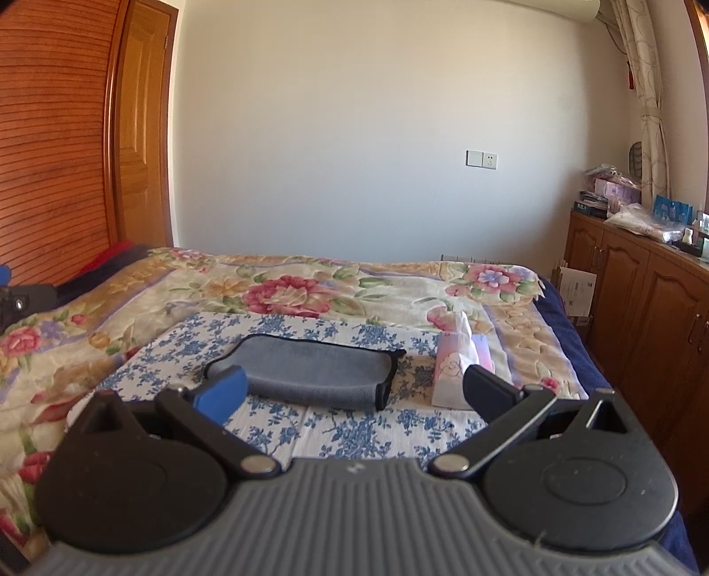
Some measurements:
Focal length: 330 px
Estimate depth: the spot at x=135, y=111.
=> Around 139.4 centimeters.
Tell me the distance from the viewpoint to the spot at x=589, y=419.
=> Around 6.3 centimeters.
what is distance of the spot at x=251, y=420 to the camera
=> Around 42.4 centimeters.
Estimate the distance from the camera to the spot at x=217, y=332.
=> Around 66.4 centimeters.
